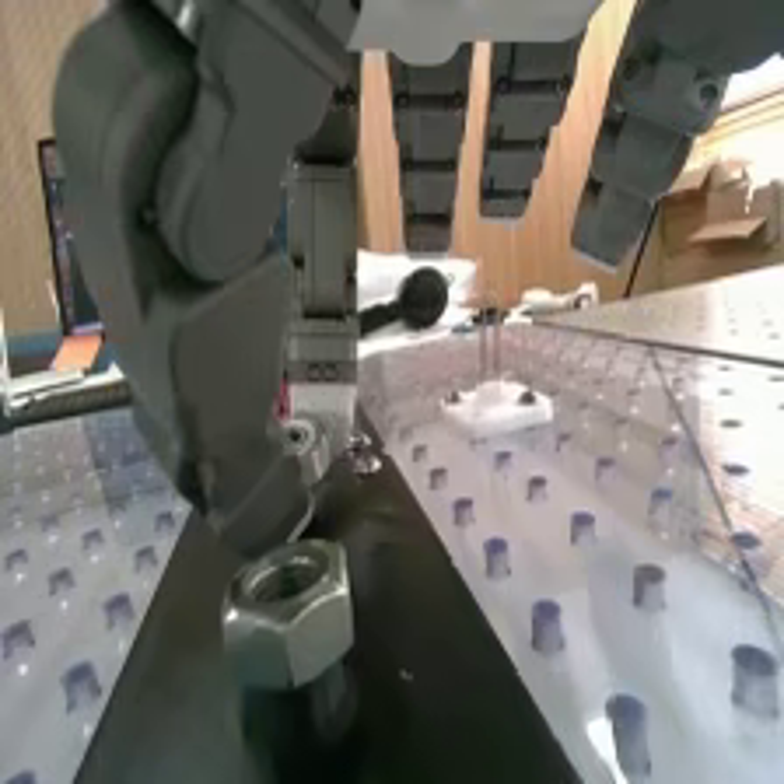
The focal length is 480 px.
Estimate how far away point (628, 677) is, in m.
0.081
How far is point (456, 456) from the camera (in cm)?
18.0
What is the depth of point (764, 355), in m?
0.230
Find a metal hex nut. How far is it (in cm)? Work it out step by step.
Position in the image: (288, 617)
Edges: (225, 614), (351, 614)
Apparent span = 351 - 225 = 126 px
Real span ≈ 1.8 cm
Distance = focal length * real span / apparent span = 480 * 1.8 / 126 = 6.9 cm
